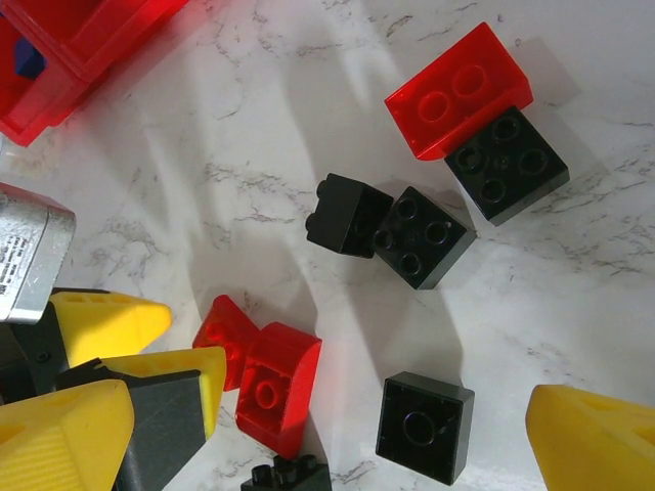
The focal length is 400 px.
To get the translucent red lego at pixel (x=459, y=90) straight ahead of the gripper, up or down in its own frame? To aim directly at the translucent red lego at pixel (x=459, y=90), the end effector must shift, in its own frame, up.
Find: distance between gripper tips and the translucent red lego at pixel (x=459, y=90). The fingertips are 12.9 centimeters from the translucent red lego at pixel (x=459, y=90).
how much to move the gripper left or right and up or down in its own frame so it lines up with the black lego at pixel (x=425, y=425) To line the gripper up with the black lego at pixel (x=425, y=425) in its own frame, it should move 3.7 centimeters to the right and 5.5 centimeters down.
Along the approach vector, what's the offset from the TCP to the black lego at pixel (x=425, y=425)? The black lego at pixel (x=425, y=425): 4.3 centimeters.
